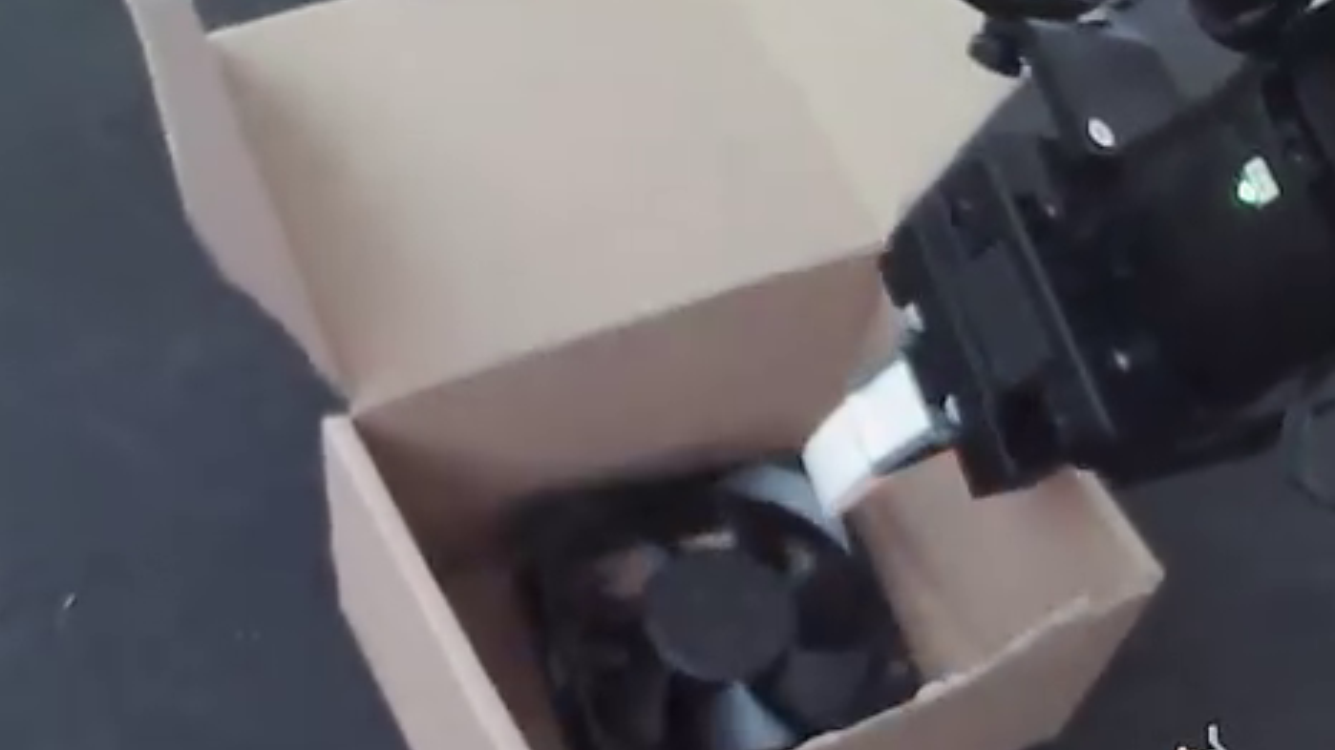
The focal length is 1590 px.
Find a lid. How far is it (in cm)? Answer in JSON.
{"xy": [471, 170], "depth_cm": 40.9}
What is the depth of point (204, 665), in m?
0.443
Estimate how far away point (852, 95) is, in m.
0.425
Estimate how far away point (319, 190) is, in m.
0.397
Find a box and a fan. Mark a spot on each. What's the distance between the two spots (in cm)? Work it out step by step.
Box: pixel (565, 201), depth ≈ 41.0 cm
Fan: pixel (711, 622), depth ≈ 41.7 cm
Gap across the image ≈ 11.7 cm
Depth gap = 41.7 - 41.0 = 0.7 cm
Straight-line distance = √(gap across the image² + depth gap²) = √(11.7² + 0.7²) = 11.7 cm
